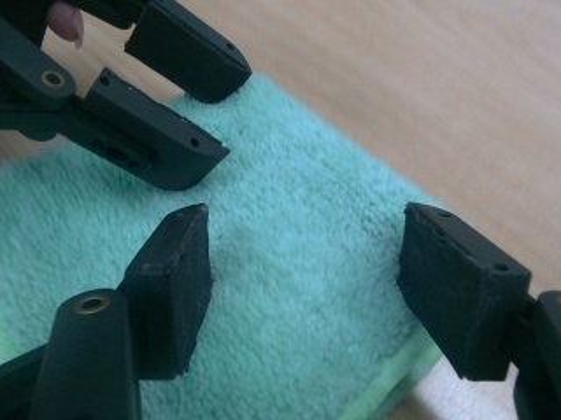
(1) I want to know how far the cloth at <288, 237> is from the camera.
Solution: roughly 3.8 inches
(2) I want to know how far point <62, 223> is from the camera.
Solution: roughly 3.9 inches
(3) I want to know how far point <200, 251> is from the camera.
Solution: roughly 3.3 inches
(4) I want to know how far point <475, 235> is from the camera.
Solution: roughly 3.0 inches
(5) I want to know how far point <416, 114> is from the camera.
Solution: roughly 6.1 inches
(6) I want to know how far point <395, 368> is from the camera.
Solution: roughly 3.3 inches
